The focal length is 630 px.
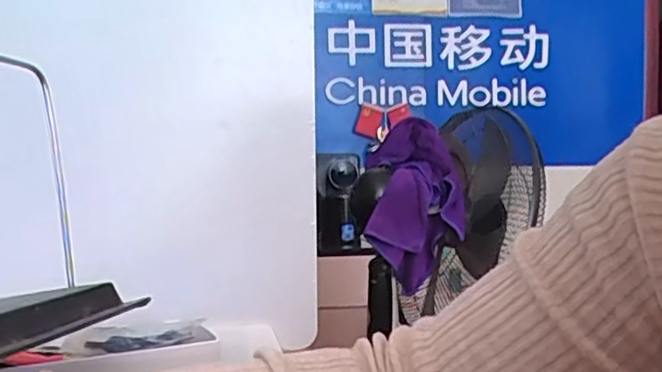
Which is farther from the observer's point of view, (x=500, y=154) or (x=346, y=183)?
(x=346, y=183)

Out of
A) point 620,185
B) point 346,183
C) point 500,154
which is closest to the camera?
point 620,185

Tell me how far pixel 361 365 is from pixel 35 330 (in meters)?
0.17

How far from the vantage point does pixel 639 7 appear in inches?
97.62

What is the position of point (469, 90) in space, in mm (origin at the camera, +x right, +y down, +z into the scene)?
(531, -365, 2397)

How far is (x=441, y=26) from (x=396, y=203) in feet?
4.75

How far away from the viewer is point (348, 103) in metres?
2.25

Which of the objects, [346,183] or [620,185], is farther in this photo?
[346,183]

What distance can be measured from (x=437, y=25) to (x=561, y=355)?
7.057 feet

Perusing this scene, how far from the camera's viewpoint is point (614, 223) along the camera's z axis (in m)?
0.26

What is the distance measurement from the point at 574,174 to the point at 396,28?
0.88 m

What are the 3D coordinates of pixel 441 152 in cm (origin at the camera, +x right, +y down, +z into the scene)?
(19.9, -6.1, 113.2)

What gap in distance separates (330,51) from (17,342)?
2.03 meters

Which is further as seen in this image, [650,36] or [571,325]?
[650,36]

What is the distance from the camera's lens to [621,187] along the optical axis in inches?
10.19

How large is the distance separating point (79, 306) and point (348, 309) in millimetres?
1696

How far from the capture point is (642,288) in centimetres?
24.7

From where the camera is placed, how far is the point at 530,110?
2425 millimetres

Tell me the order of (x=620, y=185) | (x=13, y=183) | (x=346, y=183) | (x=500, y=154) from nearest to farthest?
(x=620, y=185) < (x=13, y=183) < (x=500, y=154) < (x=346, y=183)

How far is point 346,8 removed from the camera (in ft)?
7.70

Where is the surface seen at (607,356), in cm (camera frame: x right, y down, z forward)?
(11.3, 7.0, 25.6)

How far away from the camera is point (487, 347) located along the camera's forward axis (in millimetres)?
288

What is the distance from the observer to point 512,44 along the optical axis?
2403 millimetres
